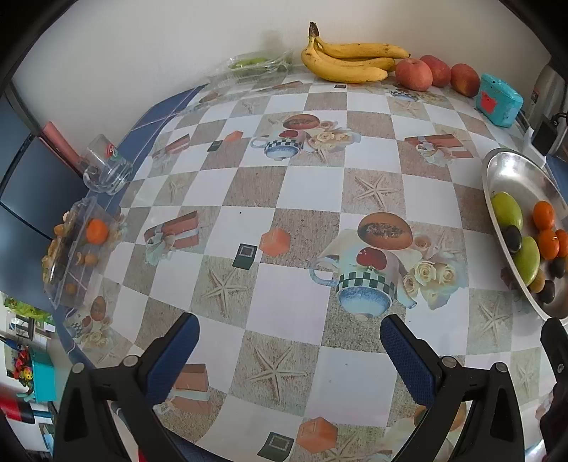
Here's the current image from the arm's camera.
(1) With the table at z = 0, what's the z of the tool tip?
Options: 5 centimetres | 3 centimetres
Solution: 5 centimetres
